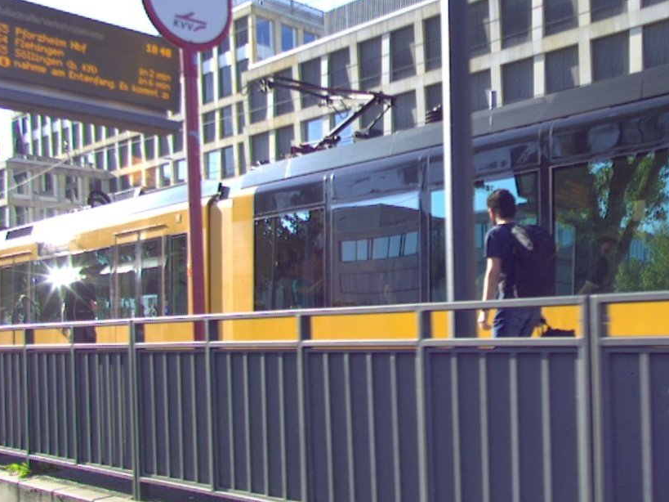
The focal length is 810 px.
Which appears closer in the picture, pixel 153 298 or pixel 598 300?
pixel 598 300

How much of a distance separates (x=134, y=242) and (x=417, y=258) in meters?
6.46

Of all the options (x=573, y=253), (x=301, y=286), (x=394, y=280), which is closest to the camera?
(x=573, y=253)

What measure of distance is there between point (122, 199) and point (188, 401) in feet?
41.2

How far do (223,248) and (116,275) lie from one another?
323 cm

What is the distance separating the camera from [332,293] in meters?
10.5

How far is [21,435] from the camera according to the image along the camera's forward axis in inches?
219

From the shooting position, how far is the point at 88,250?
49.9 ft

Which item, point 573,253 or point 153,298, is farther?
point 153,298

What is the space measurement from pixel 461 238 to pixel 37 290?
50.5 feet

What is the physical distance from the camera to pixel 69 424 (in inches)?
195

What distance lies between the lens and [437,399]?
2866 mm

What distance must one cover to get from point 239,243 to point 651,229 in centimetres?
561

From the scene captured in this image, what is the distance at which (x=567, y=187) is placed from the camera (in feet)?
34.9

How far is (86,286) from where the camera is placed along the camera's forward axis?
12.8 m

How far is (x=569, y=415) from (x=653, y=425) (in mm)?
273

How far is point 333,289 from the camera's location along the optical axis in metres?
10.5

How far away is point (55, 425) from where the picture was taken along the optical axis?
512 cm

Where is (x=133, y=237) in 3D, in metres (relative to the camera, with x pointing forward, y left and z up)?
(14.10, 3.26, 0.18)

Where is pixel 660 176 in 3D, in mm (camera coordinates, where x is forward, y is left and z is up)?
(9558, -3933, 885)

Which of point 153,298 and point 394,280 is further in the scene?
point 153,298

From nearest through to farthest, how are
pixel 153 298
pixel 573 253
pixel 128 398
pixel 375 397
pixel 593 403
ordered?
pixel 593 403, pixel 375 397, pixel 128 398, pixel 573 253, pixel 153 298

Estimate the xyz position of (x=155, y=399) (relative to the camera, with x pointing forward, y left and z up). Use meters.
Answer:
(4.34, 0.92, -0.76)
